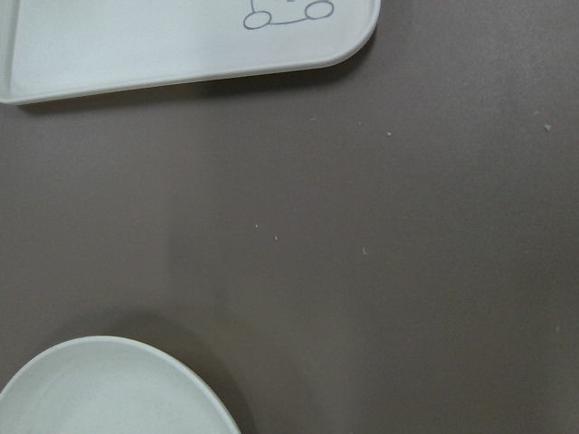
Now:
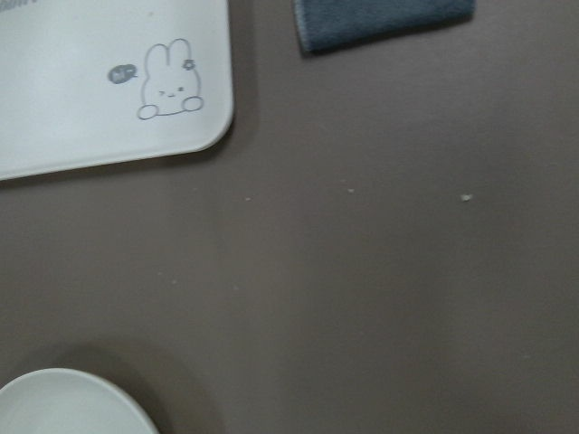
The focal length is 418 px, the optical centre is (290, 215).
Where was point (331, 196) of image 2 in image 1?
[514, 133]
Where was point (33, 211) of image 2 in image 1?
[99, 140]
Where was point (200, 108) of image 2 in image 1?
[328, 15]
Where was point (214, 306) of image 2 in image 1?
[329, 273]
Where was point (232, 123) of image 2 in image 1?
[375, 33]
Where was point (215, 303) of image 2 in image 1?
[331, 269]
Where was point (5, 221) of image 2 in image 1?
[63, 152]
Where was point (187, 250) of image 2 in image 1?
[297, 196]
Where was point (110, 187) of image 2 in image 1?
[199, 114]
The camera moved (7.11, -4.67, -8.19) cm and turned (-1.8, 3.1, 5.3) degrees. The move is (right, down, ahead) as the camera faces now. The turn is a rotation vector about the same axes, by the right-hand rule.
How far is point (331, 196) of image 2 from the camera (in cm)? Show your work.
Match in image 1: (514, 133)
Lens distortion: small
Corrected for the turn = (514, 133) rotated by (1.8, -3.1, -5.3) degrees = (478, 103)
Shift in x = 478 − 331 = 147 px
Pixels from centre = 478 − 290 = 188 px
Depth = (focal length × move right − pixels from centre × move ahead) ÷ shift = (418 × 7.11 − 188 × (-8.19)) ÷ 147 = (2971.98 − (-1539.72)) ÷ 147 = 4511.7 ÷ 147 = 30.7 cm
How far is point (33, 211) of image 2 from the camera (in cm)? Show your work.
Match in image 1: (99, 140)
Lens distortion: small
Corrected for the turn = (99, 140) rotated by (1.8, -3.1, -5.3) degrees = (63, 144)
Shift in y = 144 − 211 = -67 px
Pixels from centre = 144 − 215 = -71 px
Depth = (focal length × move down − pixels from centre × move ahead) ÷ shift = (418 × (-4.67) − (-71) × (-8.19)) ÷ (-67) = (-1952.06 − 581.49) ÷ (-67) = -2533.55 ÷ (-67) = 37.8 cm
